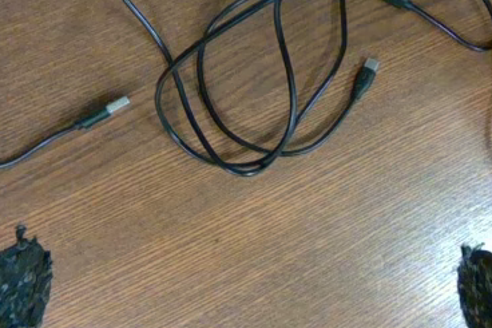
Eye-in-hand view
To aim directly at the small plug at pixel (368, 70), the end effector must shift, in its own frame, down.
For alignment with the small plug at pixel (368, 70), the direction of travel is right.
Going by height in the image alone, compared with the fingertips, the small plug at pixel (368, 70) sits higher.
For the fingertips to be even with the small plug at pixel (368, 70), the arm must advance 19.3 cm.
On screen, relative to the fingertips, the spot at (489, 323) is lower.
